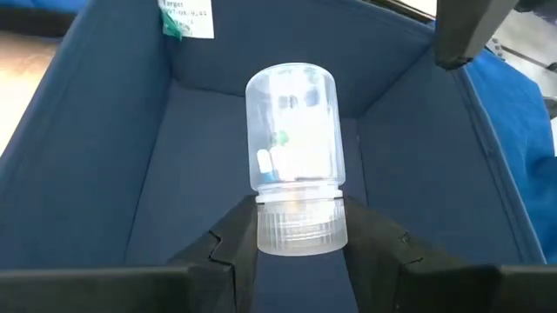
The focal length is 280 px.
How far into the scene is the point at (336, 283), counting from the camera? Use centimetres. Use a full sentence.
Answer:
The range from the camera to the point at (336, 283) is 24.8 cm.
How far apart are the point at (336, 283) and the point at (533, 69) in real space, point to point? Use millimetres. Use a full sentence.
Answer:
In the real scene, the point at (336, 283) and the point at (533, 69) are separated by 3276 mm, point to point.
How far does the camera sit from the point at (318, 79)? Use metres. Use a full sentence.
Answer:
Relative to the camera, the point at (318, 79) sits at a depth of 0.101 m.
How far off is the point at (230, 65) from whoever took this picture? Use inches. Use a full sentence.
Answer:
The distance between the lens and the point at (230, 65) is 11.4 in.
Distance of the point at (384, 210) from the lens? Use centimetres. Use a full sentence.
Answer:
The point at (384, 210) has a depth from the camera of 27.9 cm.
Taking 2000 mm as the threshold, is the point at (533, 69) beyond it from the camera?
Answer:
yes
